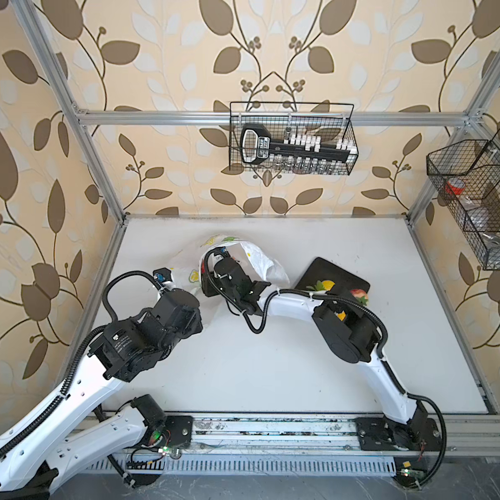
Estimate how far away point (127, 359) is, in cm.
44.4
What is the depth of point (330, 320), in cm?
57.0
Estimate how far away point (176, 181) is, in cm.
114.2
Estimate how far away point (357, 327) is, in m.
0.584
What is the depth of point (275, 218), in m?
1.249
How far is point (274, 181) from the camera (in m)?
1.139
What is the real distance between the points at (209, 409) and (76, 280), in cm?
57.9
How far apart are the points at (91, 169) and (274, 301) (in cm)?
81.0
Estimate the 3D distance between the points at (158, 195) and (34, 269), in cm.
52.5
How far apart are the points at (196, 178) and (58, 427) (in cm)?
87.6
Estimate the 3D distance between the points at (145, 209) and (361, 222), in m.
0.871
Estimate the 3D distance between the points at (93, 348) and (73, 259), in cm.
61.1
